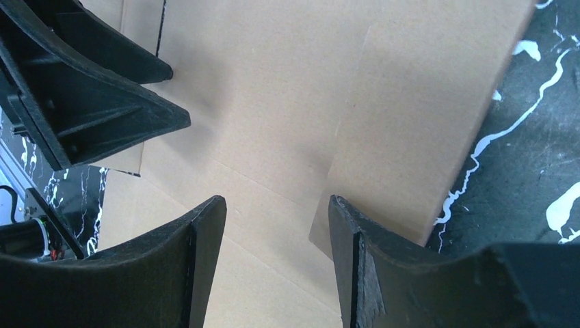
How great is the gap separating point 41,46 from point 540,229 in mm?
264

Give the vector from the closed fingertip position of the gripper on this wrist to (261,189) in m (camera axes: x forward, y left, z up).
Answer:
(0.085, 0.015, 0.000)

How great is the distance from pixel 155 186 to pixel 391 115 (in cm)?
25.6

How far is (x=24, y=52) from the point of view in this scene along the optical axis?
0.145 m

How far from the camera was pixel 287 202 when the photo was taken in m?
0.222

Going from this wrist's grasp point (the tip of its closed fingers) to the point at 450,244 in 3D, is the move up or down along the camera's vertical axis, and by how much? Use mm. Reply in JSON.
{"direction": "down", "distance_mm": 26}

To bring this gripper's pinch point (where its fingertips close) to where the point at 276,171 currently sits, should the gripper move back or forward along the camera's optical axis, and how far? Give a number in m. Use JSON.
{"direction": "forward", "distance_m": 0.076}

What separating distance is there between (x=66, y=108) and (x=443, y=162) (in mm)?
205

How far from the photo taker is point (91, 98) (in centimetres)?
17.3

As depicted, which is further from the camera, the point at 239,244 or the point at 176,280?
the point at 239,244

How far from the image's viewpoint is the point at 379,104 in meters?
0.153

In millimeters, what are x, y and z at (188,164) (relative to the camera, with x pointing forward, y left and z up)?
(278, 96, 3)

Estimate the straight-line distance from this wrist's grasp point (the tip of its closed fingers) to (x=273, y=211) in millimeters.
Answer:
83

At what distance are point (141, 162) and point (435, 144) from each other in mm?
294

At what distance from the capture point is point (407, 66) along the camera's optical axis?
0.144m

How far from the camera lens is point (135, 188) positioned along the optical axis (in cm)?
33.1

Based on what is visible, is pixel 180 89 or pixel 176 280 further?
pixel 180 89

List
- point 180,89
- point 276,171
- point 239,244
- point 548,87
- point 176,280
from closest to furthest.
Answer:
point 176,280 < point 548,87 < point 276,171 < point 239,244 < point 180,89

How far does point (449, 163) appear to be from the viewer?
5.22 inches

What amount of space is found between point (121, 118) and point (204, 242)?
0.410 ft

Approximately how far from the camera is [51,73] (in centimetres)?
15.7

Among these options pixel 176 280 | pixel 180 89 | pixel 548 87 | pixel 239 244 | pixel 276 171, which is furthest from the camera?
pixel 180 89

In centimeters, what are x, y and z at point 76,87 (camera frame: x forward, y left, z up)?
(16.6, 12.1, 4.5)

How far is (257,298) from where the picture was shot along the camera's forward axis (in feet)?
0.812

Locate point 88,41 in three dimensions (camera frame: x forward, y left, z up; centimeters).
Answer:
(23.4, 16.1, 10.0)

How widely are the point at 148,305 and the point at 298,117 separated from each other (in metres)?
0.163

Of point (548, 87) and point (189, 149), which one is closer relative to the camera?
point (548, 87)
